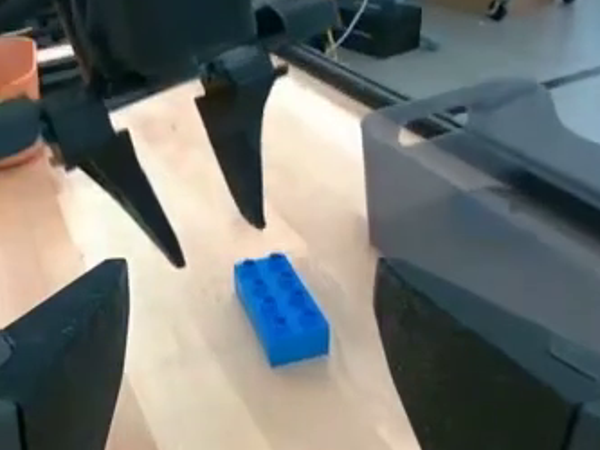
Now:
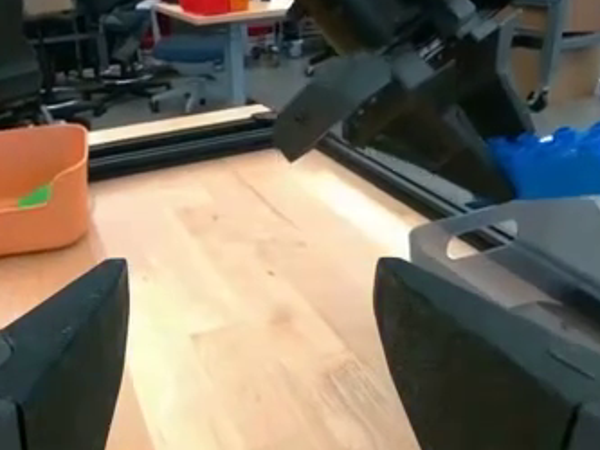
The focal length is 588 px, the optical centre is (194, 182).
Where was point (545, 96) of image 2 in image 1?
[505, 4]
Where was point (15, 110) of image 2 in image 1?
out of view
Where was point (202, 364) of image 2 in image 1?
[163, 268]
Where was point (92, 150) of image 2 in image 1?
[44, 65]
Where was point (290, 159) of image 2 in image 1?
moved
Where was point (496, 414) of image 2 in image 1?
on the gripper
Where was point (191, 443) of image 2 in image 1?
[154, 342]
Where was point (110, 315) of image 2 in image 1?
on the gripper
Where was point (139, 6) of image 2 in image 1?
out of view
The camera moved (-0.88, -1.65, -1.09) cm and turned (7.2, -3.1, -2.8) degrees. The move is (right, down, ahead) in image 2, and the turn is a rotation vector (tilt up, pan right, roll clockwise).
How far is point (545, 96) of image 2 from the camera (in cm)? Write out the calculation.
Same point in image 1: (505, 4)
Lens distortion: small
Without the rotation = (505, 4) rotated by (-7.2, 3.1, 2.8) degrees = (544, 94)
Parallax in y = 94 − 96 = -2 px, too small to triangulate
Estimated depth ≈ 321.2 cm
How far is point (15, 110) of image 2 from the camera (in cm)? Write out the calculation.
Same point in image 1: out of view, so can't triangulate
Estimated depth ≈ 62.0 cm
